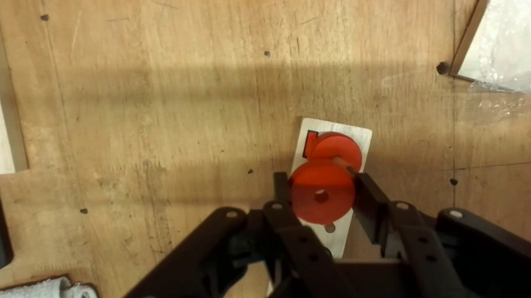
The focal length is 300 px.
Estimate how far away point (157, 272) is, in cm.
8.8
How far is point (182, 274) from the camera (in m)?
0.087
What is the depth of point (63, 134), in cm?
24.4
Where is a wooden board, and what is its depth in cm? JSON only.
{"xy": [13, 162], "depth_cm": 23.5}
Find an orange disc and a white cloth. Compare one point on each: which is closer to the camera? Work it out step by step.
Orange disc: at (321, 183), depth ≈ 16.6 cm
White cloth: at (50, 286), depth ≈ 25.2 cm
Compare the depths: 16.6 < 25.2
Answer: orange disc
